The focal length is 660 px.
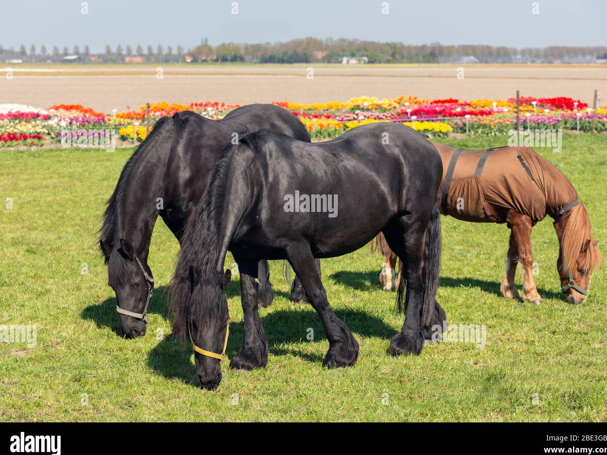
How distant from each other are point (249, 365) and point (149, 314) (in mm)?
2457

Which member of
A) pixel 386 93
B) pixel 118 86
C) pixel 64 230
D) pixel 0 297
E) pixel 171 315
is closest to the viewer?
pixel 171 315

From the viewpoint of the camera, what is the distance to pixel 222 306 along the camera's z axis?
19.0ft

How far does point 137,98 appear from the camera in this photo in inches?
1862

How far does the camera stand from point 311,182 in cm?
655

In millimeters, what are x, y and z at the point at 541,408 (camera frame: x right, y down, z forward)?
(2144, 1635, 5957)

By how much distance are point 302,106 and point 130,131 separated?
33.8ft

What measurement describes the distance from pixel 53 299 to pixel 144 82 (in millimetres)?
61195

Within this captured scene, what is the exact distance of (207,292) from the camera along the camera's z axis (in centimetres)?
572

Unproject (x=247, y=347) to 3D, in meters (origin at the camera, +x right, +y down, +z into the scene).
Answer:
(-0.59, 1.27, 7.01)

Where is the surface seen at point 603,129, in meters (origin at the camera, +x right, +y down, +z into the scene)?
(11.27, -3.70, 24.75)

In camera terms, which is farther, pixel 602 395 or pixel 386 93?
pixel 386 93

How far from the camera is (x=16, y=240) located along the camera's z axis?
1220cm

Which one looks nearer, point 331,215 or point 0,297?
point 331,215

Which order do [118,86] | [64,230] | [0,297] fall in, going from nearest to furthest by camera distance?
[0,297] → [64,230] → [118,86]

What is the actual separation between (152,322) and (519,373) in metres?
4.50

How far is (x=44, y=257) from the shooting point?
11.2 m

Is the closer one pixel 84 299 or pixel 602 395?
pixel 602 395

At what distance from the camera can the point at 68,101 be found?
44049 millimetres

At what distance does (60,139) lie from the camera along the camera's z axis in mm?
23659

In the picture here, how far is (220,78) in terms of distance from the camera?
75.6 m

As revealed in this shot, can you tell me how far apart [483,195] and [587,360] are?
113 inches

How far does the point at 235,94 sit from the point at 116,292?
44462mm
